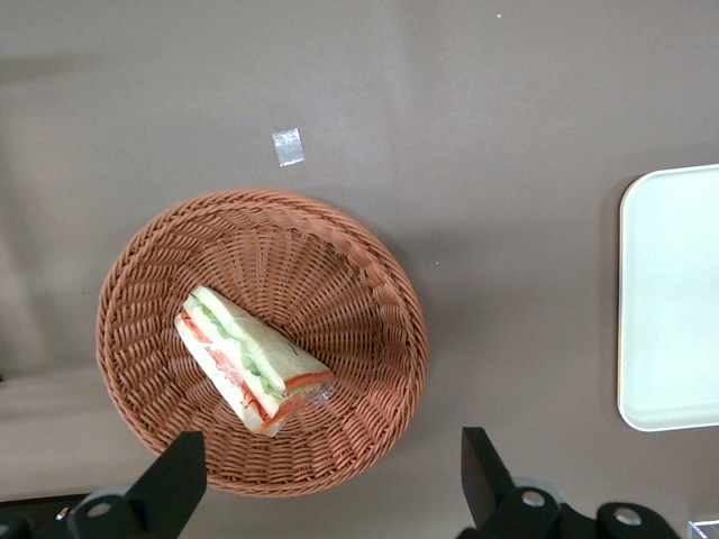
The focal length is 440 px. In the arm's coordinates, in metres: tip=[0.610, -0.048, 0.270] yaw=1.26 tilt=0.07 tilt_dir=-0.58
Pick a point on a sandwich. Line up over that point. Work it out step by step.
Sandwich: pixel (249, 359)
Where the gripper would land: (353, 269)
Offset right in the image ~ -0.081 m
Offset up in the image ~ -0.053 m
Image right, in the arm's axes = (cos(yaw), sin(yaw)) = (cos(1.26), sin(1.26)) = (0.306, 0.952)
Image up, in the arm's axes = (-sin(yaw), cos(yaw)) = (-0.952, 0.306)
Move = offset right * image right + offset up * image up = -0.081 * (0.306, 0.952) + (-0.053) * (-0.952, 0.306) = (0.026, -0.093) m
Target = tip + move = (0.610, -0.048) + (0.026, -0.093) = (0.636, -0.141) m
Distance to move = sqrt(0.026**2 + (-0.093)**2) = 0.097 m
Lined up already (within 0.02 m)? 0.097 >= 0.02, so no
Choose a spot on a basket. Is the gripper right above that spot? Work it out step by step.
Basket: pixel (371, 282)
Where the gripper would land: (353, 269)
Offset right in the image ~ 0.017 m
Offset up in the image ~ -0.009 m
Image right, in the arm's axes = (cos(yaw), sin(yaw)) = (cos(1.26), sin(1.26)) = (0.306, 0.952)
Image up, in the arm's axes = (-sin(yaw), cos(yaw)) = (-0.952, 0.306)
Move = offset right * image right + offset up * image up = 0.017 * (0.306, 0.952) + (-0.009) * (-0.952, 0.306) = (0.014, 0.013) m
Target = tip + move = (0.610, -0.048) + (0.014, 0.013) = (0.624, -0.035) m
Distance to move = sqrt(0.014**2 + 0.013**2) = 0.019 m
Lined up (within 0.02 m)? 0.019 < 0.02, so yes
